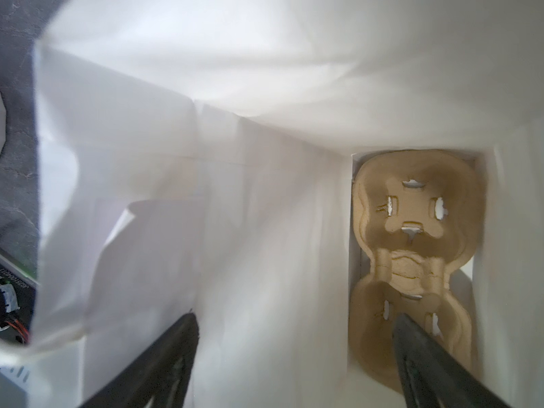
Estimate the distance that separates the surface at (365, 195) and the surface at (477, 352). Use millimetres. 131
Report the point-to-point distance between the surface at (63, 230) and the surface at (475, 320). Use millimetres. 238
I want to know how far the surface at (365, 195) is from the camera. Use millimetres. 190
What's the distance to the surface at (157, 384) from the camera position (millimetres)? 84
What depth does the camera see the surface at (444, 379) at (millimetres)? 59
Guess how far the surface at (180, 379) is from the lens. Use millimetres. 96
